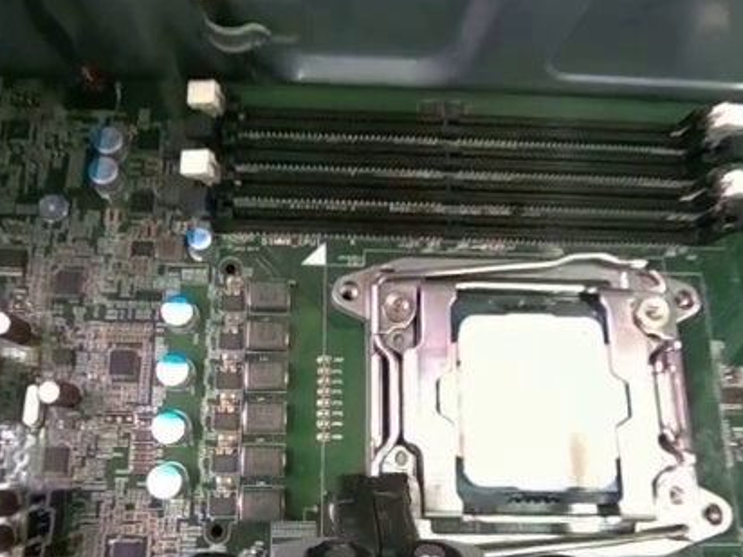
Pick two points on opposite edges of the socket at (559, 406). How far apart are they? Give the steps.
Real size ≈ 8.3 cm
Edges: (370, 412), (687, 402)
Apparent size = √((687 - 370)² + (412 - 402)²) = 317 px
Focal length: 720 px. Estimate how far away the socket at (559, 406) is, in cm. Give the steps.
Depth = focal length · real size / apparent size = 720 · 8.3 / 317 = 18.9 cm
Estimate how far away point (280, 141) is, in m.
0.20
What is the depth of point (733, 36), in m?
0.19
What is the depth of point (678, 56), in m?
0.20
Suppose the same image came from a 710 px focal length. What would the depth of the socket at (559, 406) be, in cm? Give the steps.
Depth = focal length · real size / apparent size = 710 · 8.3 / 317 = 18.6 cm
